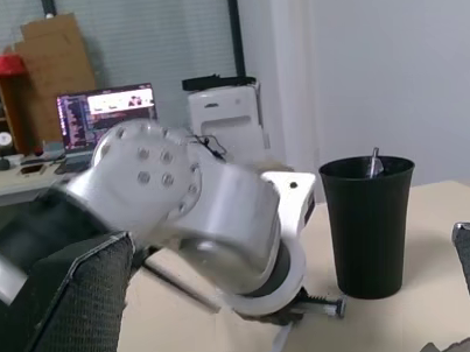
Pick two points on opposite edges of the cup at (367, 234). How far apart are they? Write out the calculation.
Physical span ≈ 13.6 cm
Opposite edges: (367, 156), (367, 298)
Span in the image = 298 - 156 = 142 px
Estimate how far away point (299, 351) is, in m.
0.350
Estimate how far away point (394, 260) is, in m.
0.409
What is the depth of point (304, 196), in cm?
34.6
